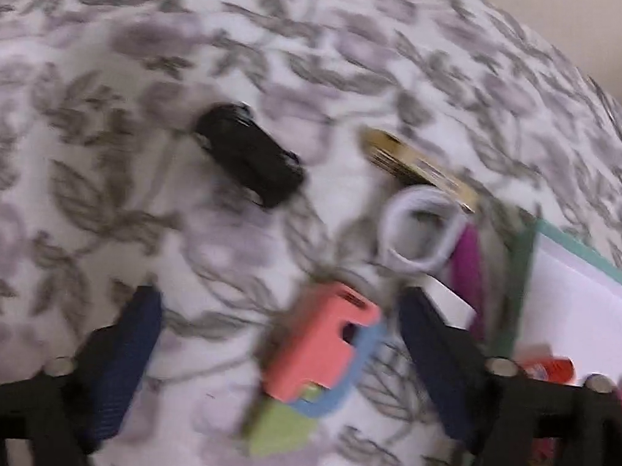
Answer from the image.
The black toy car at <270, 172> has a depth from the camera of 21 cm.
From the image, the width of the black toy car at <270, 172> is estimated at 3 cm.
